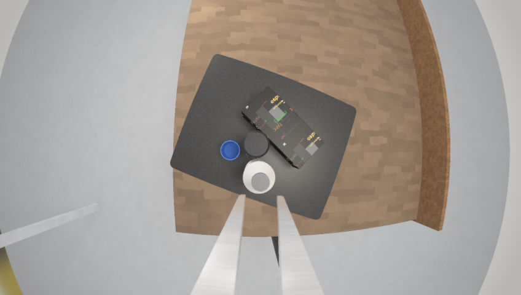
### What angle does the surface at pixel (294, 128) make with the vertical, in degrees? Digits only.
90

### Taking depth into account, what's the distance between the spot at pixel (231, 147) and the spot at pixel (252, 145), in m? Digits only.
0.139

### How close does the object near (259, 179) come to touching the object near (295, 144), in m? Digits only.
0.042

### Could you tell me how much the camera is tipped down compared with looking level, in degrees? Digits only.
87

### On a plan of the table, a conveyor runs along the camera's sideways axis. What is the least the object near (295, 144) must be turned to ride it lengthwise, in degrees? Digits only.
45

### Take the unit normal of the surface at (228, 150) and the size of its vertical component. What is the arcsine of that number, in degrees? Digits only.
90

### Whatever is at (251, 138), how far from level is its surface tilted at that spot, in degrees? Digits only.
0

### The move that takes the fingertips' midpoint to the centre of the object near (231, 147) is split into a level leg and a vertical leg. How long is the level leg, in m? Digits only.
0.061

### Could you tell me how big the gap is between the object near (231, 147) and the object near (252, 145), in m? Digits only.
0.010

